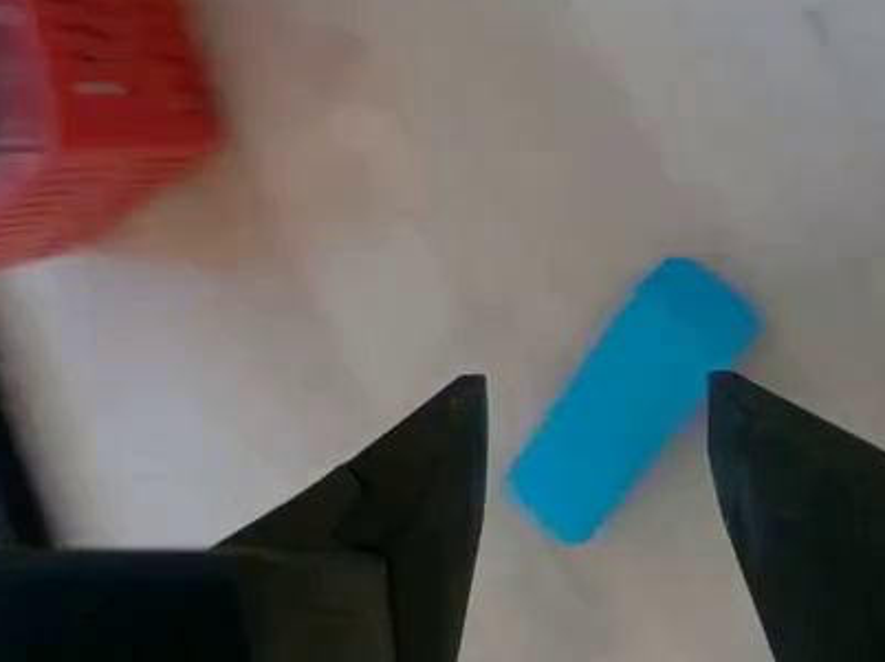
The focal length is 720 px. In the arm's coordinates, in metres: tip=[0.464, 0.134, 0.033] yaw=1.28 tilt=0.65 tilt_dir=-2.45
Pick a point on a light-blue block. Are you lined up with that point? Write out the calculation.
Light-blue block: pixel (635, 399)
Spot straight below the gripper: (645, 382)
Gap right in the picture ≈ -0.002 m
Gap up in the picture ≈ -0.003 m
Picture right, in the arm's axes = (cos(yaw), sin(yaw)) = (cos(1.28), sin(1.28)) = (0.287, 0.958)
Picture up, in the arm's axes = (-sin(yaw), cos(yaw)) = (-0.958, 0.287)
Move = gap right × picture right + gap up × picture up = -0.002 × (0.287, 0.958) + (-0.003) × (-0.958, 0.287) = (0.002, -0.003) m
Target = tip + move = (0.464, 0.134) + (0.002, -0.003) = (0.466, 0.131) m
Distance to move = √(0.002² + (-0.003)²) = 0.004 m
Lined up (within 0.02 m)? 0.004 < 0.02, so yes
